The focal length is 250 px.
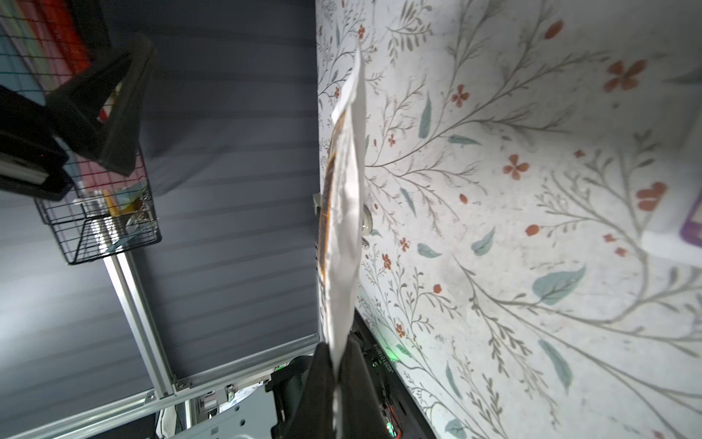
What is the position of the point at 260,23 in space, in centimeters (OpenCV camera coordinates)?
(-13.3, -29.9, 41.2)

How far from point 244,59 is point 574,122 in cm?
45.8

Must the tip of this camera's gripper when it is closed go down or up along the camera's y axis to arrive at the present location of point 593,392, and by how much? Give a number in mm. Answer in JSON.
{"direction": "down", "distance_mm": 34}

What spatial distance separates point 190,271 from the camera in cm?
50.5

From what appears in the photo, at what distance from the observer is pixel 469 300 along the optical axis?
0.192 meters

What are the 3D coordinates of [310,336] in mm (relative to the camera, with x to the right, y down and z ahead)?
(-84, 314, 685)

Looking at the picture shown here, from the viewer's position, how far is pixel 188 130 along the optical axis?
16.69 inches

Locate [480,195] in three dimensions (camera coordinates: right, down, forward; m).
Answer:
(0.097, -0.013, 0.170)

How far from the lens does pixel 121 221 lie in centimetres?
30.5

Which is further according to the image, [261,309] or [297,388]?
[261,309]

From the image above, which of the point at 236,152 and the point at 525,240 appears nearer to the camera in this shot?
the point at 525,240

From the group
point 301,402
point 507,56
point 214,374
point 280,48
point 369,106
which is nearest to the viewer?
point 301,402

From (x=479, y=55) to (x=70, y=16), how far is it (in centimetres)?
36.0

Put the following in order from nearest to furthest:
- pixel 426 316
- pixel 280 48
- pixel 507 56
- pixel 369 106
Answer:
pixel 507 56 → pixel 426 316 → pixel 369 106 → pixel 280 48

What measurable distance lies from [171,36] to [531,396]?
569 millimetres

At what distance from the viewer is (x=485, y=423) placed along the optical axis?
0.635ft

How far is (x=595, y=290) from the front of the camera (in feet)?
0.394

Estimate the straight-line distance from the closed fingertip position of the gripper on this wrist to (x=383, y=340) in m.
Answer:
0.269

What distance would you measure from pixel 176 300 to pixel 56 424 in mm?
315

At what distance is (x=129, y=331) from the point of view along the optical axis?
0.490 metres

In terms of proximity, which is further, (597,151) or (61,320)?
(61,320)

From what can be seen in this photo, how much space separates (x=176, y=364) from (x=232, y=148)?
0.470 m

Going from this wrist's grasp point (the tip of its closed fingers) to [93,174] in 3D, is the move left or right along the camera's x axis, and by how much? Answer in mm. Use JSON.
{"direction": "left", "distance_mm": 270}

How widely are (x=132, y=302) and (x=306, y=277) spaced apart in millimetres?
344

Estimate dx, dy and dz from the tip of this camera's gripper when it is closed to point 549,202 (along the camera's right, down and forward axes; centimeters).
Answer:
(11.3, -5.7, 3.7)

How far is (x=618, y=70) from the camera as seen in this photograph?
0.103 metres

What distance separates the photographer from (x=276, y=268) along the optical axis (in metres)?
0.578
